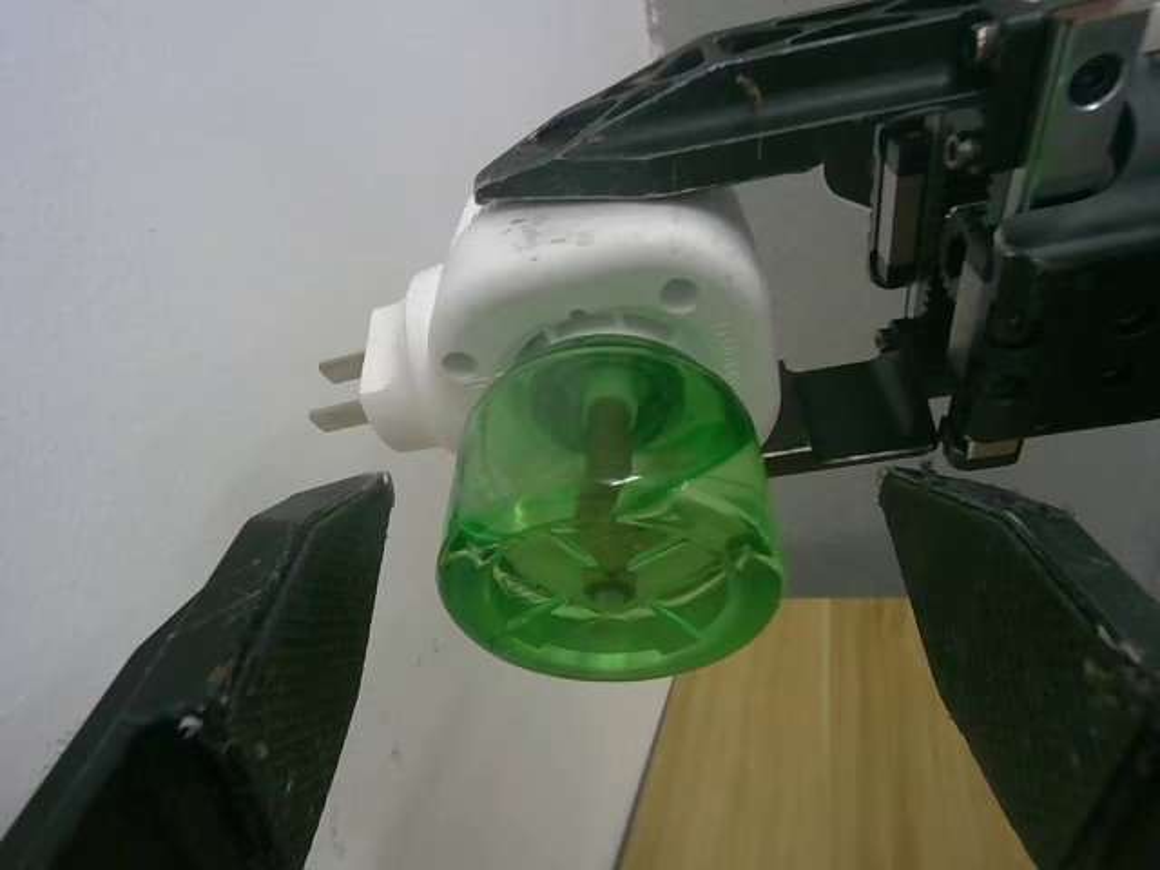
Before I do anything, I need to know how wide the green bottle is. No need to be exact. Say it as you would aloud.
Four centimetres.
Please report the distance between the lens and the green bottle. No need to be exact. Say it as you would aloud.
Nine centimetres.
